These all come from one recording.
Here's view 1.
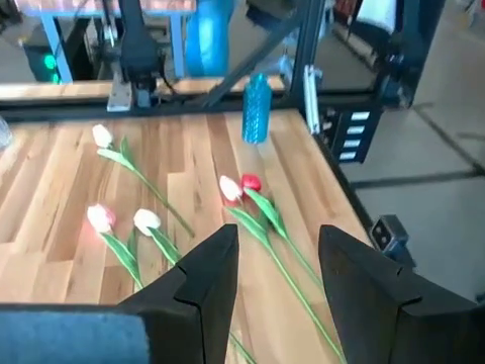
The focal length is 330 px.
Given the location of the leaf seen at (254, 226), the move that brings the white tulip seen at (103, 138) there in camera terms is 29.6 centimetres right, 15.8 centimetres down and 13.4 centimetres back.
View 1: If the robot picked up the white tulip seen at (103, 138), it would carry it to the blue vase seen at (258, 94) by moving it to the right in the frame.
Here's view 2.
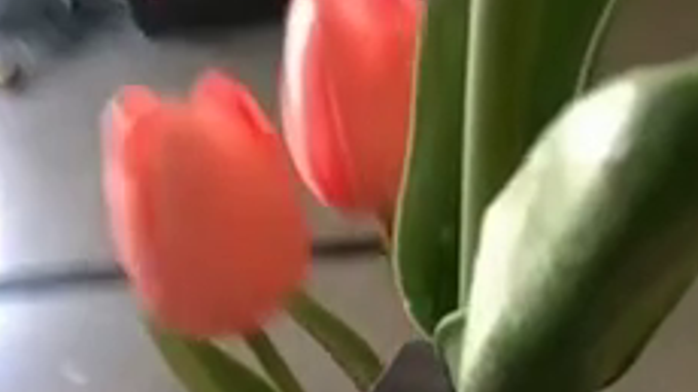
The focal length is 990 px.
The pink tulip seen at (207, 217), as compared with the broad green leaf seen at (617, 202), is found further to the left in the image.
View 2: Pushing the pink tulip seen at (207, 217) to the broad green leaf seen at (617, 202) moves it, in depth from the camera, closer
